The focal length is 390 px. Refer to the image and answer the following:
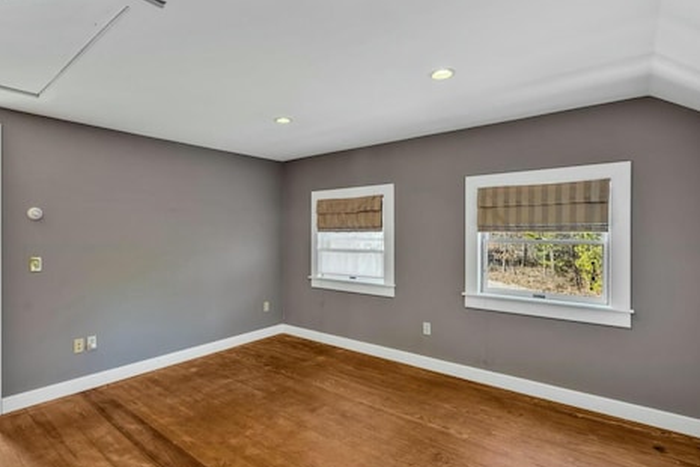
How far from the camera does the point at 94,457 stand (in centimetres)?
235

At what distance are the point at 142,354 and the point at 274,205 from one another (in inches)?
98.6

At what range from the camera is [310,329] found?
202 inches

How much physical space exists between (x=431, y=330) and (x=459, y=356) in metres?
0.36

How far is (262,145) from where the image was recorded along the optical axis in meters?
4.40

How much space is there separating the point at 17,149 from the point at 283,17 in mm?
2709

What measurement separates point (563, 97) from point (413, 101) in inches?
43.8

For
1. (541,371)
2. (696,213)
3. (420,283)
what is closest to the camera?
(696,213)

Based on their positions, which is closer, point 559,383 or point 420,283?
point 559,383

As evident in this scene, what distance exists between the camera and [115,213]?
11.7 ft

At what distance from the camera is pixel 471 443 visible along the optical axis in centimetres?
276

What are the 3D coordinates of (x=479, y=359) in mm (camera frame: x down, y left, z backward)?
(1203, -1211, -3855)

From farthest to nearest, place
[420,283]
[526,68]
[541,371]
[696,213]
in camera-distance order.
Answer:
[420,283], [541,371], [696,213], [526,68]

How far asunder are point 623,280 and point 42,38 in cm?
414

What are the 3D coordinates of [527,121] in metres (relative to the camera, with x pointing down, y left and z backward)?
(-1.00, -1.55, -3.61)

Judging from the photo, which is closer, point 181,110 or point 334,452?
point 334,452

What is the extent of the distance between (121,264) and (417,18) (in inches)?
134

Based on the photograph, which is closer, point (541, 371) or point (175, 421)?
point (175, 421)

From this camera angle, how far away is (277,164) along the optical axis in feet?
17.7

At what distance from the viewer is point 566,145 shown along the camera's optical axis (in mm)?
3433

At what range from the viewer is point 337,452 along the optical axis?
2586mm

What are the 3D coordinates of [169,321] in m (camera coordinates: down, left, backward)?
(0.96, 1.98, -4.01)

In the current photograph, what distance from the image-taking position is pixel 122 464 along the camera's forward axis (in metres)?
2.30
